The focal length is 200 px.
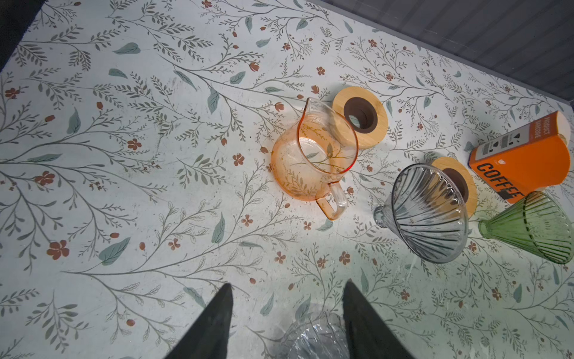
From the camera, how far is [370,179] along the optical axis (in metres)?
0.33

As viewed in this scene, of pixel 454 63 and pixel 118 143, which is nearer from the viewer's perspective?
pixel 118 143

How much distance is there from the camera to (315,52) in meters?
0.36

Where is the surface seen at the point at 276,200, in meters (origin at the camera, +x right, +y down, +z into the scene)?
(-0.015, 0.027, 0.282)

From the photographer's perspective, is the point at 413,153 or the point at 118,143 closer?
the point at 118,143

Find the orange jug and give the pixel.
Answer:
(313, 156)

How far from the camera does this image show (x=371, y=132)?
31.8 cm

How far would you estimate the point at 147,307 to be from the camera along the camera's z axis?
8.57 inches

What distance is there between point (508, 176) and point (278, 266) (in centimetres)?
43.2

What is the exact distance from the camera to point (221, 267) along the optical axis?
245 mm

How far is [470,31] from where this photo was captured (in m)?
0.45

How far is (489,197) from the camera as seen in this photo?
387mm

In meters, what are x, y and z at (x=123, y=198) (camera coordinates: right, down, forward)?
(-0.192, 0.021, 0.237)

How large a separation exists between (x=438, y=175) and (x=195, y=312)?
1.088ft

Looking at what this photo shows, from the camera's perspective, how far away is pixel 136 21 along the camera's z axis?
0.965ft

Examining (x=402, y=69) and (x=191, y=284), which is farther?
(x=402, y=69)

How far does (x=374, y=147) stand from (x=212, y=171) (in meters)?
0.26

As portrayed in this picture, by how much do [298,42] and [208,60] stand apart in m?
0.16
